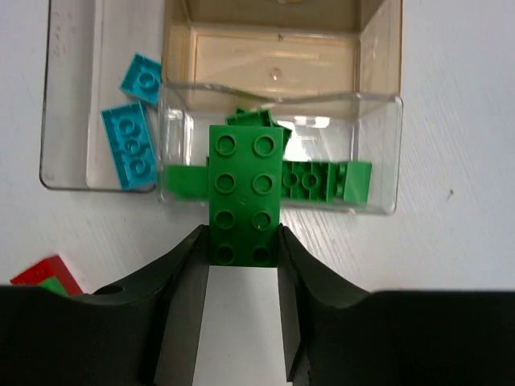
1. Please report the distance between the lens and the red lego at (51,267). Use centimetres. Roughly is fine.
About 24 cm.
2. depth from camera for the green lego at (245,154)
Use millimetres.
The depth is 133 mm.
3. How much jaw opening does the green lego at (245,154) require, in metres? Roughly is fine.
0.03 m
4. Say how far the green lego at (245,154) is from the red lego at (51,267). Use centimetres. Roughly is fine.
My estimate is 21 cm.
